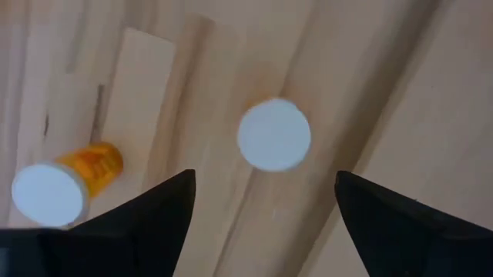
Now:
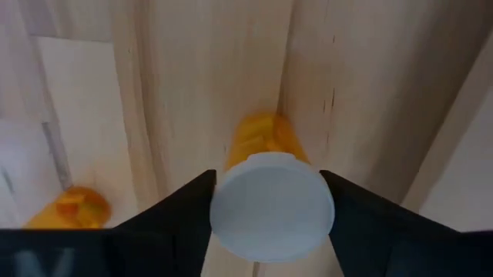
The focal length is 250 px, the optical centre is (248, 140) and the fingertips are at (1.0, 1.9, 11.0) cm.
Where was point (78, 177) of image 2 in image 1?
[107, 136]
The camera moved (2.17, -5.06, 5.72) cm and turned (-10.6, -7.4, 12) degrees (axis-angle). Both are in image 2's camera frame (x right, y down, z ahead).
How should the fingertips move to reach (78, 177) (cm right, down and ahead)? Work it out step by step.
Match in image 1: (107, 136)
Lens distortion: small
Without the rotation = (107, 136) rotated by (10.6, 7.4, -12) degrees = (143, 116)
Shift in x = 143 - 78 = 65 px
Pixels from centre = 143 - 248 = -105 px
Depth = (focal length · move right - pixels from centre · move ahead) / shift = (250 · 2.17 - (-105) · 5.72) / 65 = (542.5 - (-600.6)) / 65 = 1143.1 / 65 = 17.6 cm
Right of the camera = (x - centre x) · depth / focal length = (78 - 248) · 17.6 / 250 = -12.0 cm
Down from the camera = (y - centre y) · depth / focal length = (177 - 140) · 17.6 / 250 = 2.6 cm
Offset = (right, down, depth) - fingertips = (-12.0, 2.6, 17.6) - (1.0, 1.9, 11.0) = (-13.0, 0.7, 6.6) cm
Would the fingertips close on that exact spot? no
